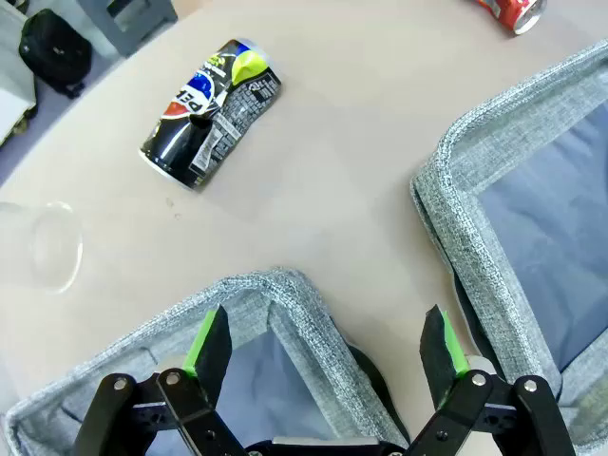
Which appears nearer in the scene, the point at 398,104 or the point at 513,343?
the point at 513,343

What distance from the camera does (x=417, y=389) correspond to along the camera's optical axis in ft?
0.722

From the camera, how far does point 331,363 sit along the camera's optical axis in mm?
157

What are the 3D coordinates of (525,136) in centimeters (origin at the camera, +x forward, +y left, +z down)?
(21.8, -16.5, -7.3)

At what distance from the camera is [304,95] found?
0.254 m

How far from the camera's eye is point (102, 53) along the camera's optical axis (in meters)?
1.393

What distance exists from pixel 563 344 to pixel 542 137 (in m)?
0.159

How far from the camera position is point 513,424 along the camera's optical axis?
0.081 meters

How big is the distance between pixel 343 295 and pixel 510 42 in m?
0.261

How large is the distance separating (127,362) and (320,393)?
0.145 m

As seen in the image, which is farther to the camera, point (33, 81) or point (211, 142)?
point (33, 81)

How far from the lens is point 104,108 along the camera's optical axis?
285 mm

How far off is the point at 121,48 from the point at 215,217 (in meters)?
1.533

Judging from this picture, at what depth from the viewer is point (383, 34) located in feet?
0.821

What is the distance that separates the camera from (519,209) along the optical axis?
0.709ft

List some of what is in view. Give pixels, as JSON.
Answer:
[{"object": "clear plastic cup", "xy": [47, 248]}]

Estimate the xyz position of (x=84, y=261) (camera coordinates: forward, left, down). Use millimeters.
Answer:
(271, 205, 27)

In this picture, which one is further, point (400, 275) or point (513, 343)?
point (400, 275)
